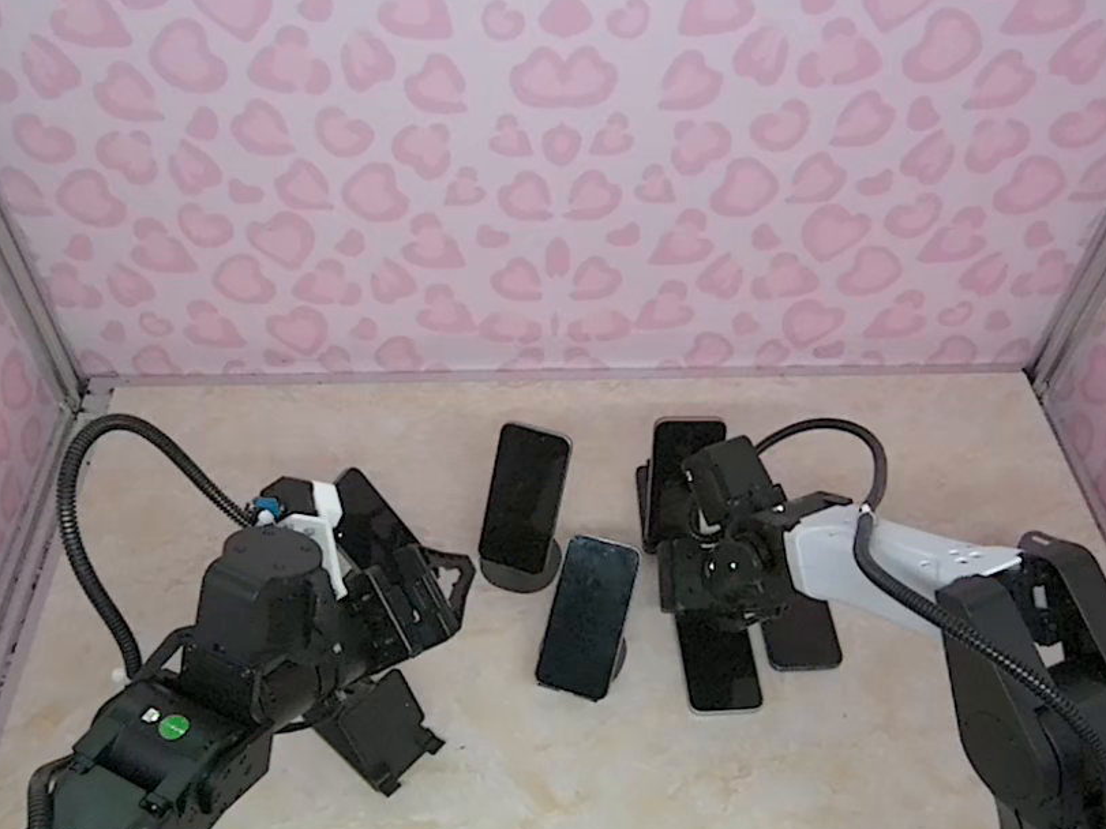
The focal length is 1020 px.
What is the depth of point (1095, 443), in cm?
119.4
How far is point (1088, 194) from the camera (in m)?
1.083
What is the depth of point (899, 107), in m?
1.011
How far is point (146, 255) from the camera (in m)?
1.122
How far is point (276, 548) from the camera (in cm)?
58.5
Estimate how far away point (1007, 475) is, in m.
1.143
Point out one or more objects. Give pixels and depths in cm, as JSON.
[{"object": "back middle green phone", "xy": [528, 468], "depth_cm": 96.8}, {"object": "centre green phone on stand", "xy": [593, 592], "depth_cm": 94.0}, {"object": "black folding stand", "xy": [648, 537], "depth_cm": 107.4}, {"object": "round stand", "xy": [513, 577], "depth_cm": 103.5}]
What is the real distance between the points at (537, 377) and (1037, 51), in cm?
61.1
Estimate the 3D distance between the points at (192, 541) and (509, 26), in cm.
60.5
